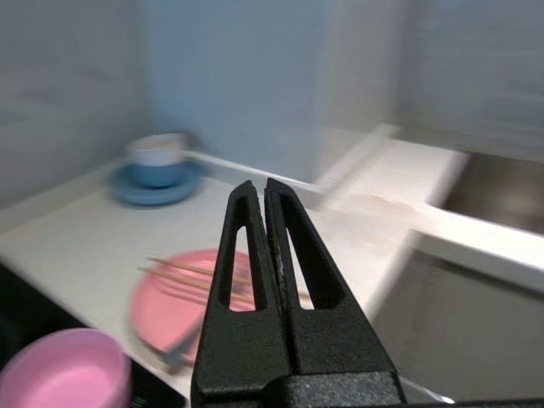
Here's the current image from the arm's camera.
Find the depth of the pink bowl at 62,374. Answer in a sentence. It's about 38.9 cm away.
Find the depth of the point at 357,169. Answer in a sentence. It's about 88.1 cm away.
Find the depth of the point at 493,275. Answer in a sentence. It's about 67.2 cm away.
